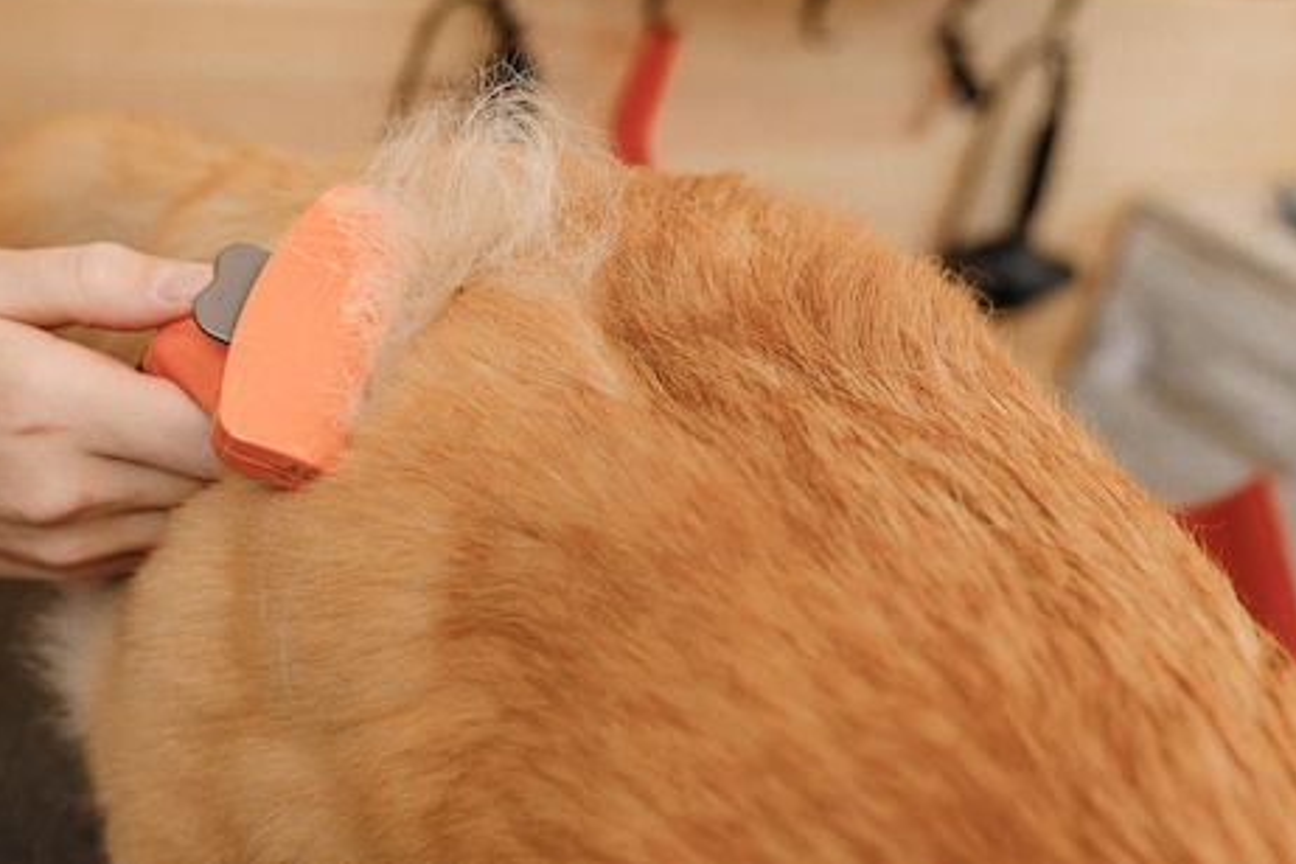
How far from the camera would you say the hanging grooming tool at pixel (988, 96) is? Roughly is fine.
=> It's about 1.7 m away.
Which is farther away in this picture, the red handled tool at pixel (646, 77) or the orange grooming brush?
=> The red handled tool is deeper.
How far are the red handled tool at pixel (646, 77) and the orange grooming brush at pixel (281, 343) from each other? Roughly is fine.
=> Approximately 0.7 m.
